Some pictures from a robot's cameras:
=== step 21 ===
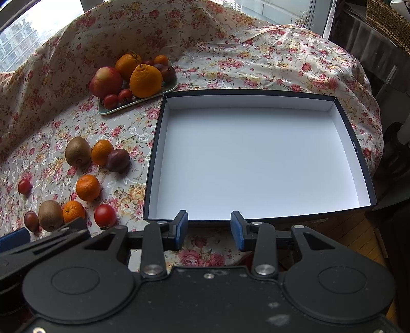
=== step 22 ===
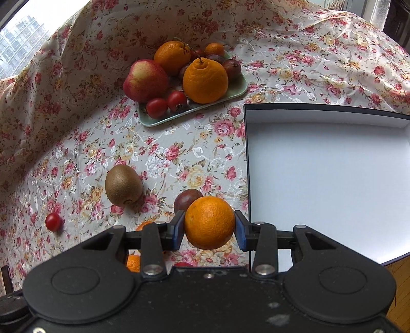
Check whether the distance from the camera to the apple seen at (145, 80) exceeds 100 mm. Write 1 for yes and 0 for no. 1
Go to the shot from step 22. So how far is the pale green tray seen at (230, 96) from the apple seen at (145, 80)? They're about 131 mm apart.
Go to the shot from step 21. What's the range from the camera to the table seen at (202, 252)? Somewhere near 226 mm.
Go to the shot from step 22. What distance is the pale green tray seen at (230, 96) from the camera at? Around 272 mm.
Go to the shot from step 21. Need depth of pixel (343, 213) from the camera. 201 mm from the camera.
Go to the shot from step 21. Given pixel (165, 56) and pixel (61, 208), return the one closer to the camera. Looks like pixel (61, 208).
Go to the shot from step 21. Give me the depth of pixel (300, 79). Maybe 354 mm.
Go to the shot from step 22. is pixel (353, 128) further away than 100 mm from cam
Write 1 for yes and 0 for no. 1
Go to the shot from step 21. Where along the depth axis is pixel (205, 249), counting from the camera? It's 228 mm away.
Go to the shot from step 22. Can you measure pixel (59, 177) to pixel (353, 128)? Best guess: 532 mm.
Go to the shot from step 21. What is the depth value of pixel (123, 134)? About 319 mm from the camera.
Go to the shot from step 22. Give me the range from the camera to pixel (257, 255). 65 mm.
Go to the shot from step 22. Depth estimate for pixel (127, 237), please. I'd estimate 84 mm.
